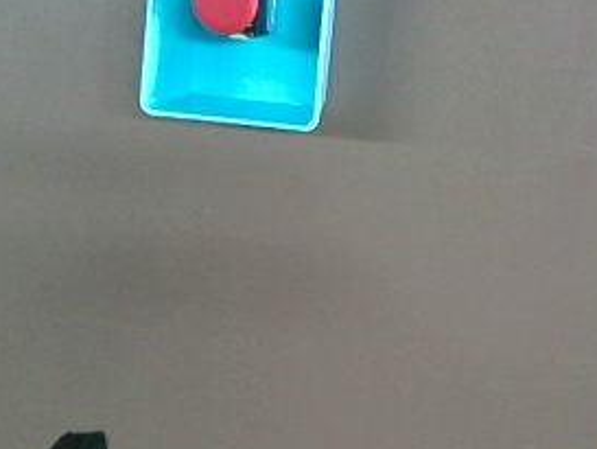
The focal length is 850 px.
[INFO] viewer distance to the spot at <355, 281>: 59 cm
[INFO] the spot at <281, 84> depth from viewpoint: 58 cm
[INFO] the spot at <158, 196> depth estimate: 61 cm
[INFO] distance the spot at <158, 196> to the spot at <77, 259>: 7 cm
[INFO] the spot at <265, 178> depth estimate: 59 cm
[INFO] 3D dist the spot at <375, 108> to the spot at <355, 281>: 12 cm
[INFO] the spot at <77, 259> z distance from camera: 62 cm
[INFO] the spot at <375, 108> distance to camera: 57 cm
